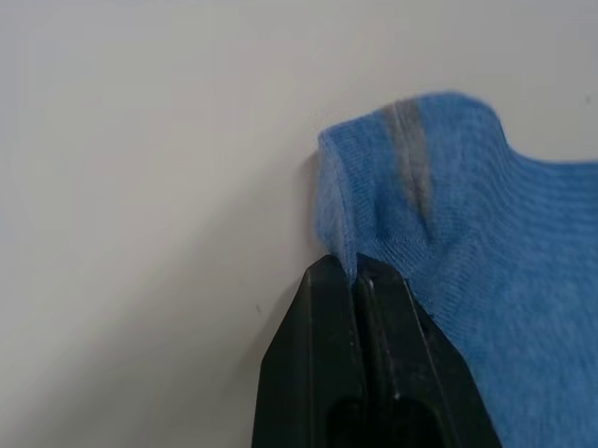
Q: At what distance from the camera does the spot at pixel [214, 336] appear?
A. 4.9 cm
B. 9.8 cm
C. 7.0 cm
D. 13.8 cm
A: B.
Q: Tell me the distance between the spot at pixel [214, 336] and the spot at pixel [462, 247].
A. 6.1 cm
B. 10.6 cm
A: A.
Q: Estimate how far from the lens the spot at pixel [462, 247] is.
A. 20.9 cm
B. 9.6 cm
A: B.
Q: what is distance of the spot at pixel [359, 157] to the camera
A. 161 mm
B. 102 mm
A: B.
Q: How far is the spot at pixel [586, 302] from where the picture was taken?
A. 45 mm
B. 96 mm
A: B.
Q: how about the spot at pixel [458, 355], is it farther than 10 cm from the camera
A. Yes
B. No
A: B.
